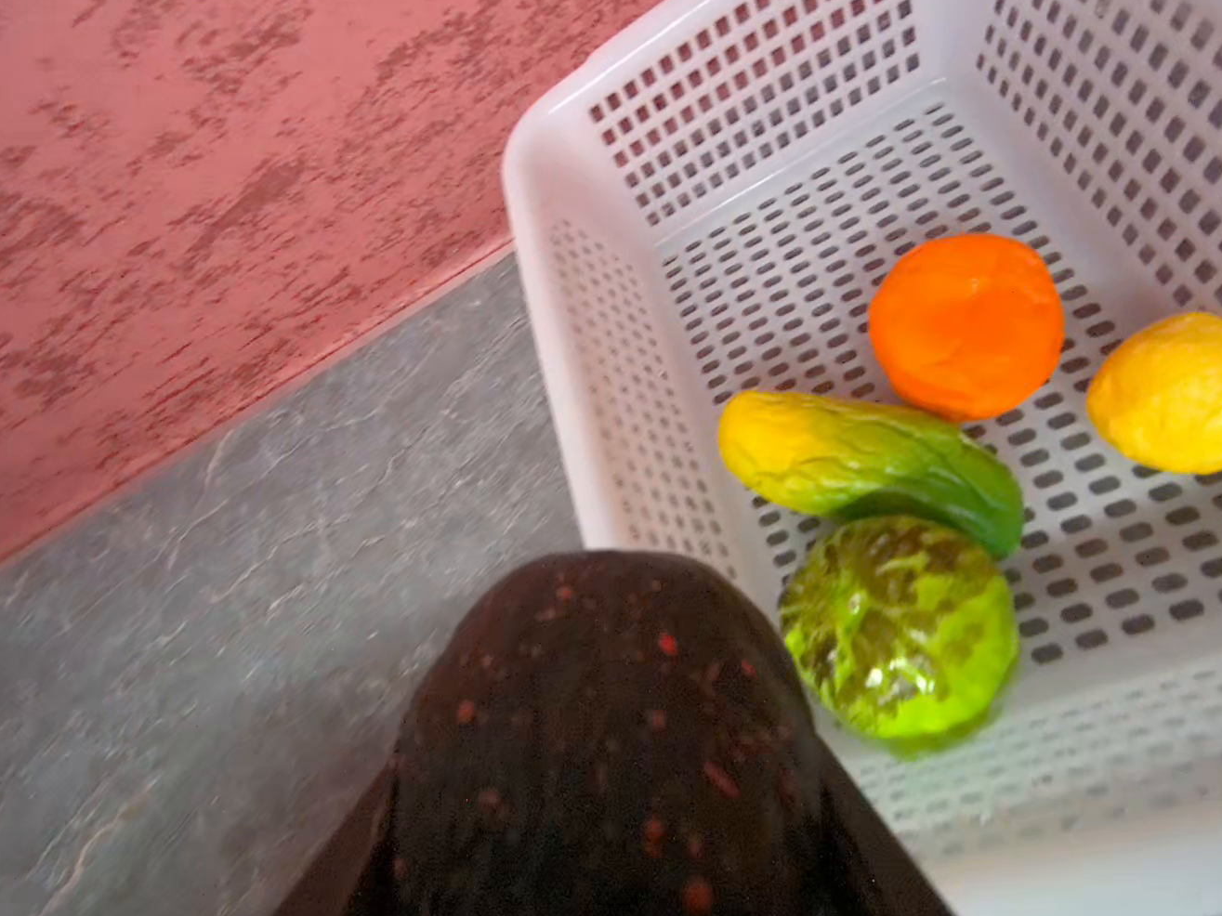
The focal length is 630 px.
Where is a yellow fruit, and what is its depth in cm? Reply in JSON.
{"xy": [1199, 394], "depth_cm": 20.6}
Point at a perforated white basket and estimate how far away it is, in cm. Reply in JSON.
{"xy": [1044, 65], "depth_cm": 27.4}
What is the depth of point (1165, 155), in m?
0.233
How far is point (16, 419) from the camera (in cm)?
51.0
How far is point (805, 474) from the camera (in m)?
0.259
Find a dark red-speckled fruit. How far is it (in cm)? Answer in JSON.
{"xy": [611, 819], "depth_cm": 5.9}
